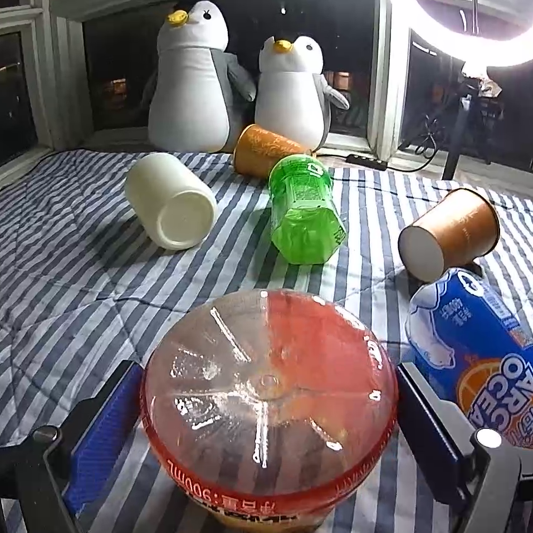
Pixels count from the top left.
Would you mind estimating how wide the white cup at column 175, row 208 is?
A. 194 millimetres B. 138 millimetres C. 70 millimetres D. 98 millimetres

C.

